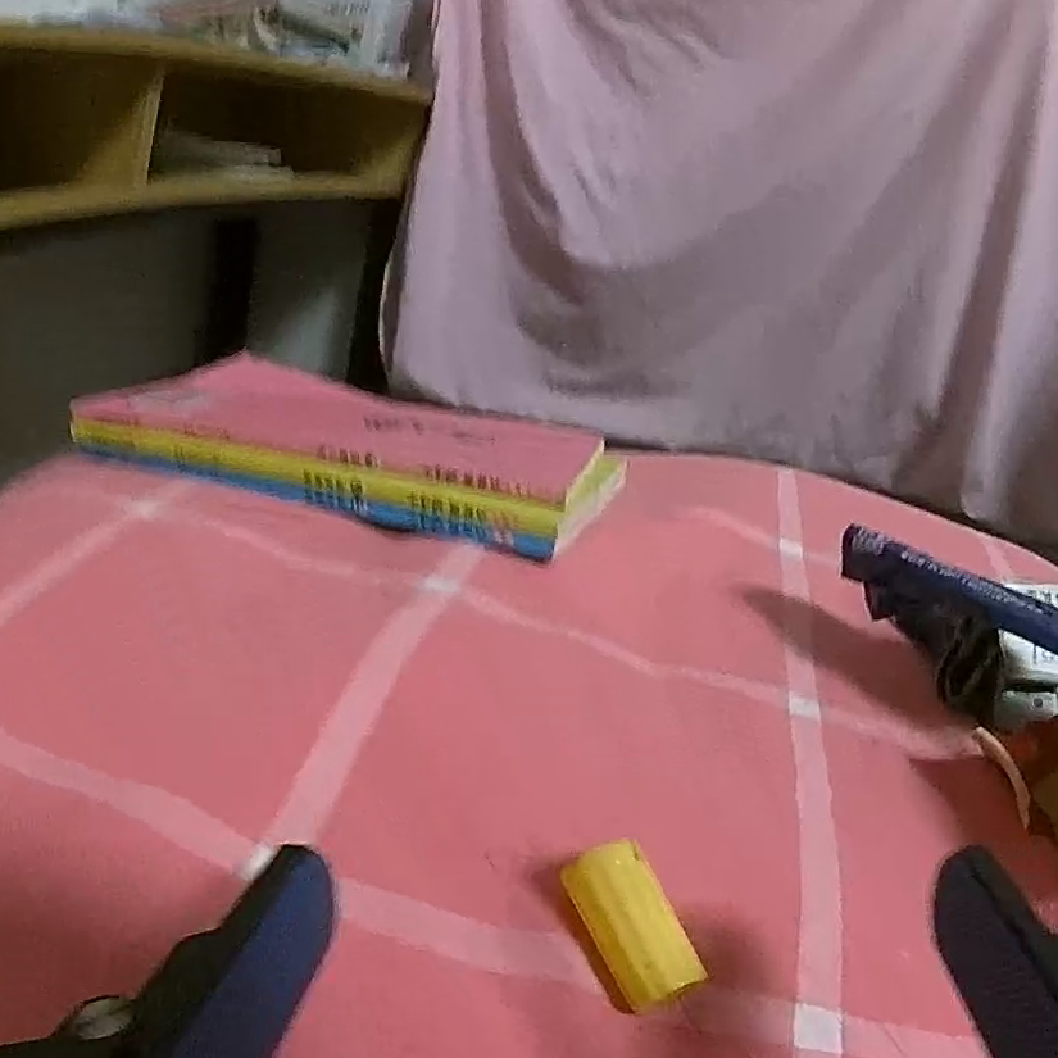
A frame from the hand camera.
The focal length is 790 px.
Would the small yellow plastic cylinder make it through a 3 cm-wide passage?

Yes.

